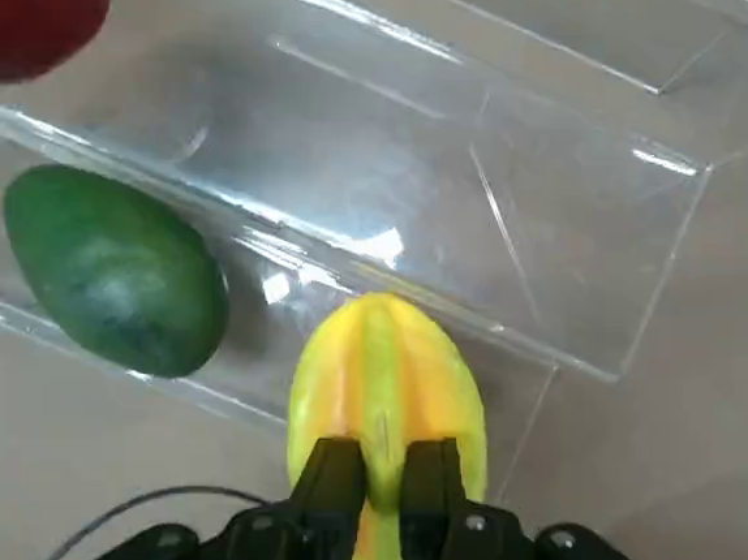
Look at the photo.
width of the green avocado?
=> 5.7 cm
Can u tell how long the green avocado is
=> 8.5 cm
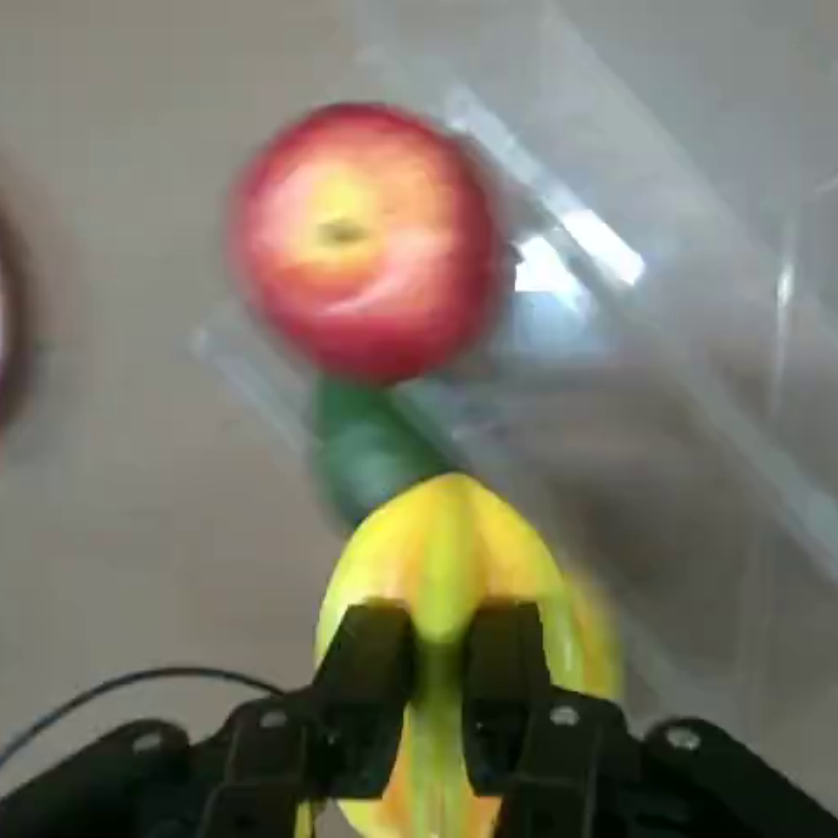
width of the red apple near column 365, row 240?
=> 7.0 cm
